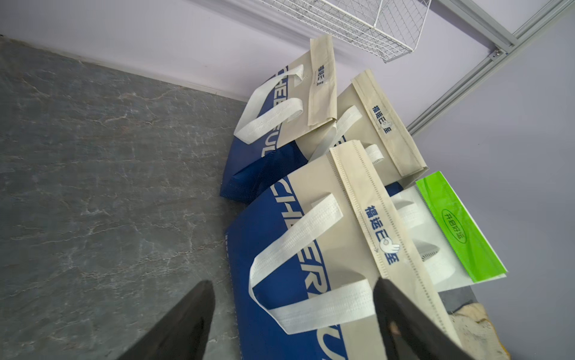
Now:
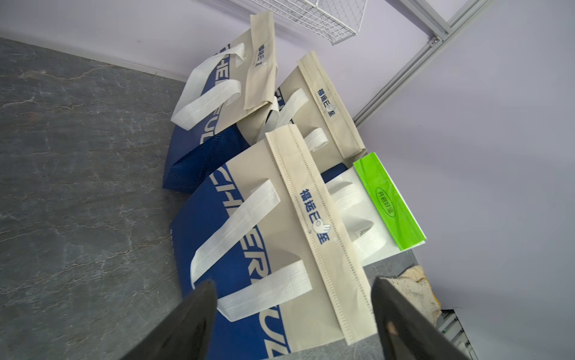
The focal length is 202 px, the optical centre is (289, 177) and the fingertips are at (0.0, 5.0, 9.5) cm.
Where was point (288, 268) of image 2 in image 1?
[353, 286]
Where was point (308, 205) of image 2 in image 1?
[374, 222]
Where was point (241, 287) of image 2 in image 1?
[298, 300]
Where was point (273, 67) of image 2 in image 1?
[335, 86]
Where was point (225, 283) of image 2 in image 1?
[280, 294]
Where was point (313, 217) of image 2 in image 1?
[380, 235]
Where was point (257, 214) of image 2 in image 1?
[318, 227]
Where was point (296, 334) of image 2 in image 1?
[360, 358]
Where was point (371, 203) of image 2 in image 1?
[437, 226]
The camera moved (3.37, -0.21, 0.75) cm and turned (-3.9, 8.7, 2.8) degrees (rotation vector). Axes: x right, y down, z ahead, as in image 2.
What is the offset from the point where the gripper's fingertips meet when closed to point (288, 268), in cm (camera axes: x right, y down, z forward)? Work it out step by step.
In image 1: (353, 286)
Lens distortion: small
Without the rotation = (353, 286) rotated by (3.9, -8.7, -2.8) degrees = (324, 263)
Shift in x = 324 - 288 = 36 px
Pixels from centre = 324 - 289 = 35 px
Depth = (focal length * move right - pixels from centre * move ahead) / shift = (202 * 3.37 - 35 * 0.75) / 36 = (680.74 - 26.25) / 36 = 654.49 / 36 = 18.2 cm
Right of the camera: about -0.1 cm
Down from the camera: about 7.7 cm
Offset = (right, down, depth) - fingertips = (-0.1, 7.7, 18.2) - (0.0, 5.0, 9.5) = (-0.1, 2.7, 8.7) cm
If I closed now, would that point be between the fingertips? no
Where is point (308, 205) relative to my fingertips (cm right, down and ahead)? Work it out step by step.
In image 1: (374, 222)
Lens distortion: small
Without the rotation = (374, 222) rotated by (3.9, -8.7, -2.8) degrees = (341, 203)
Shift in x = 341 - 308 = 33 px
Pixels from centre = 341 - 289 = 52 px
Depth = (focal length * move right - pixels from centre * move ahead) / shift = (202 * 3.37 - 52 * 0.75) / 33 = (680.74 - 39) / 33 = 641.74 / 33 = 19.4 cm
Right of the camera: about 1.8 cm
Down from the camera: about 2.5 cm
Offset = (right, down, depth) - fingertips = (1.8, 2.5, 19.4) - (0.0, 5.0, 9.5) = (1.8, -2.5, 9.9) cm
If I closed now, would that point be between the fingertips? no
